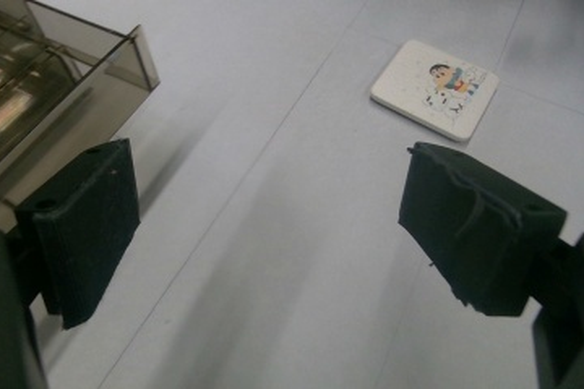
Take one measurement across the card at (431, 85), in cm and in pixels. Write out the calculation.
Real size ≈ 5.6 cm
Edge pixels: (389, 64), (482, 111)
Size in the image = √((482 − 389)² + (111 − 64)²) = 104 px
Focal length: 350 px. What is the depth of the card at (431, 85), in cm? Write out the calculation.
Depth = focal length × real size ÷ size in the image = 350 × 5.6 ÷ 104 = 18.8 cm
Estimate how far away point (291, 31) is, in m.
0.23
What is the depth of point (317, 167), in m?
0.18
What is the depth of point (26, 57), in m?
0.19
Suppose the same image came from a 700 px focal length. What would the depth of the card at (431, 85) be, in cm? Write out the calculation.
Depth = focal length × real size ÷ size in the image = 700 × 5.6 ÷ 104 = 37.7 cm
